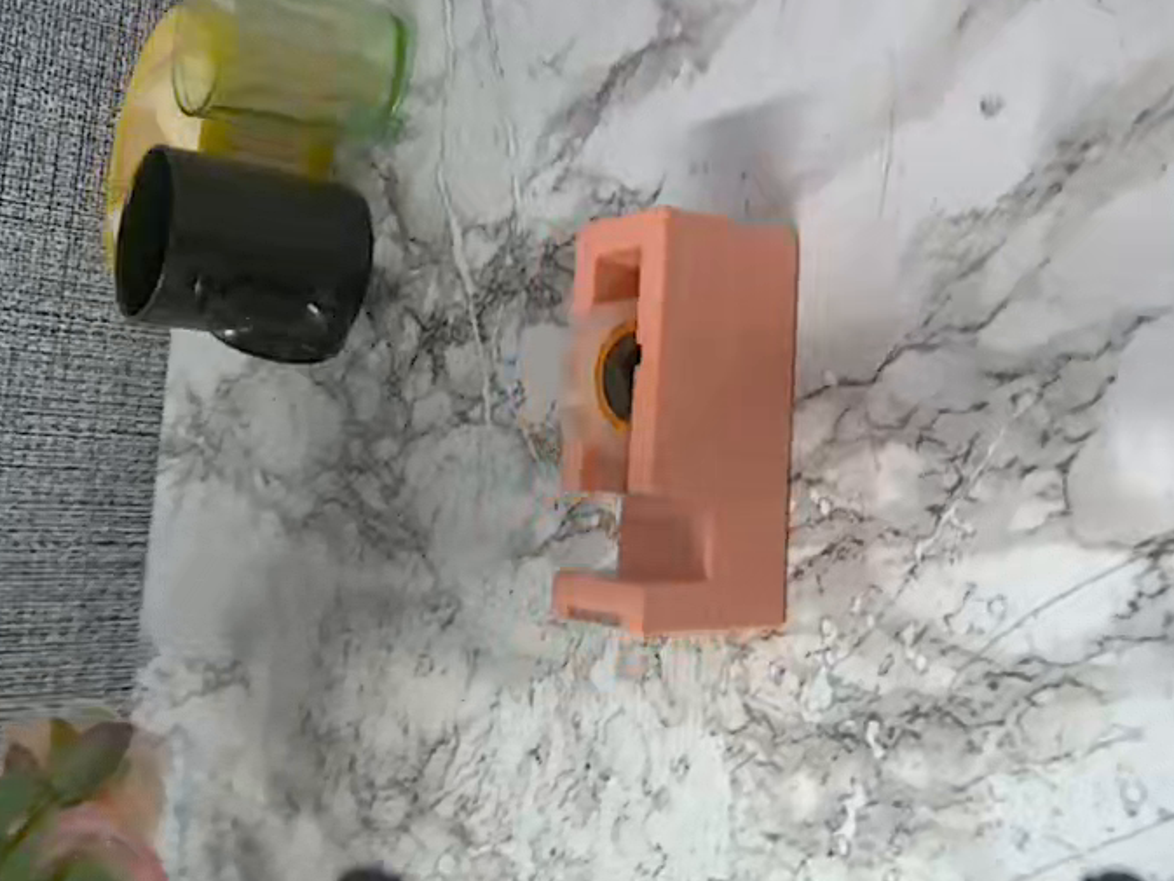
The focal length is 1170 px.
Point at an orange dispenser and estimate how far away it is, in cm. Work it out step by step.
Pixel: (684, 283)
Edges: (562, 418), (790, 427)
Apparent span = √((790 − 562)² + (427 − 418)²) = 228 px
Real span ≈ 7.1 cm
Depth = focal length × real span / apparent span = 1170 × 7.1 / 228 = 36.4 cm
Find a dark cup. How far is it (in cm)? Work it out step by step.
Pixel: (243, 260)
Edges: (118, 229), (365, 286)
Apparent span = √((365 − 118)² + (286 − 229)²) = 253 px
Real span ≈ 12.8 cm
Depth = focal length × real span / apparent span = 1170 × 12.8 / 253 = 59.2 cm
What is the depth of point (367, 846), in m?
0.526
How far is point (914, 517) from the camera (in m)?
0.339
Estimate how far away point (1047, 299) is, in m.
0.319
